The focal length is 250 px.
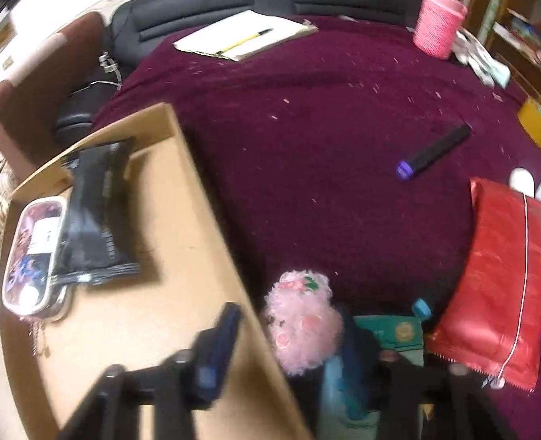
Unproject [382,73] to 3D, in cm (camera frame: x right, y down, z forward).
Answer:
(14.5, -20.1, 26.2)

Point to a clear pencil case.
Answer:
(35, 254)

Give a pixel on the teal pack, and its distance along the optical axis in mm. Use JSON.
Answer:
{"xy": [390, 334], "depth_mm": 105}

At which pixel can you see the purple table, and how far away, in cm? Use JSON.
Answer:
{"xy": [326, 155], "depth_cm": 19.2}

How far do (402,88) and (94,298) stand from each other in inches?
15.14

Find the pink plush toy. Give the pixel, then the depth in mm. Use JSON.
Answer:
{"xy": [307, 327], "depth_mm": 108}

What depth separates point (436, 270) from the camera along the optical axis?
0.14 m

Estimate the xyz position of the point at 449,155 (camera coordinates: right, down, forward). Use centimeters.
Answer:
(17.5, -6.9, 19.1)

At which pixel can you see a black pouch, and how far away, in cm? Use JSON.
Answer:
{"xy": [95, 214], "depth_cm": 12.7}

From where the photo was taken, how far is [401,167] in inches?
6.71

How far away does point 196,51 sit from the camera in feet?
1.03

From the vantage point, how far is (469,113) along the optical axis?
0.23 metres

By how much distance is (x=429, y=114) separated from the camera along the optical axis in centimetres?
22.1

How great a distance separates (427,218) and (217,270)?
157 millimetres

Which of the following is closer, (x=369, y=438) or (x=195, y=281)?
(x=369, y=438)

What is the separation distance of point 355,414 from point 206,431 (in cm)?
8.6

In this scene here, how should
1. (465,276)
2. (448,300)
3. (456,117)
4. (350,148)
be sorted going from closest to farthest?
1. (465,276)
2. (448,300)
3. (350,148)
4. (456,117)

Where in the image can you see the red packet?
(502, 282)

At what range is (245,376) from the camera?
0.12m

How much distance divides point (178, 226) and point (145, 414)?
0.13 m

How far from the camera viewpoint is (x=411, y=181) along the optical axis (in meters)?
0.18

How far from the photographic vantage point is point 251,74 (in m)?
0.26

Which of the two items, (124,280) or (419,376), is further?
(124,280)
